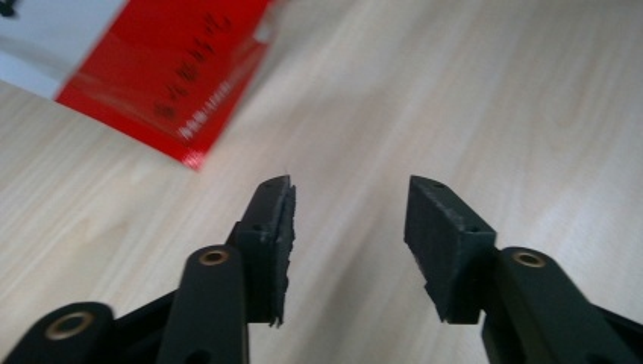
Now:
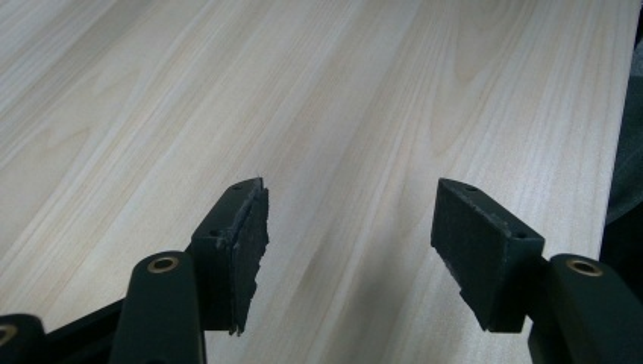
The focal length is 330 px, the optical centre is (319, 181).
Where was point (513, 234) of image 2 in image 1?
on the gripper
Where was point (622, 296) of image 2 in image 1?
on the gripper
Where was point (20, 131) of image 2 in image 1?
[59, 218]
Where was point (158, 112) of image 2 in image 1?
[196, 214]
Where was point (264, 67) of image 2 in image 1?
[309, 172]
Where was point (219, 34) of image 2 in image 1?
[262, 123]
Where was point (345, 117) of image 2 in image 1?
[394, 248]
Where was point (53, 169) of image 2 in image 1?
[89, 268]
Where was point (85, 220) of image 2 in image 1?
hidden
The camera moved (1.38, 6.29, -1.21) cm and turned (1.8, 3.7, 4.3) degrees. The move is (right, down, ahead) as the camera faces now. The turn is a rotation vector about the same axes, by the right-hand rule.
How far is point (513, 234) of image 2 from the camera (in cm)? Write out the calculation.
In image 1: it moves with the camera, so can't triangulate
Depth by eye ≈ 6.8 cm
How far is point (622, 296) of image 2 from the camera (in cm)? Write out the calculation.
In image 1: it moves with the camera, so can't triangulate
Depth by eye ≈ 5.7 cm
